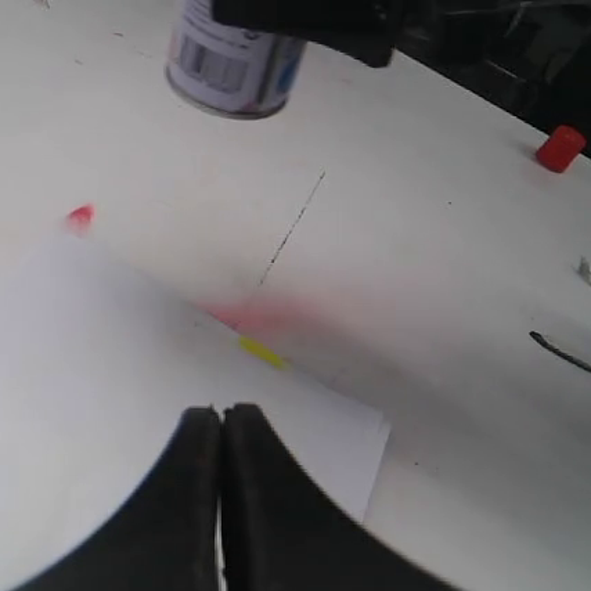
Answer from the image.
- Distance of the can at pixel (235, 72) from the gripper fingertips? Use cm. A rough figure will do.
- 20 centimetres
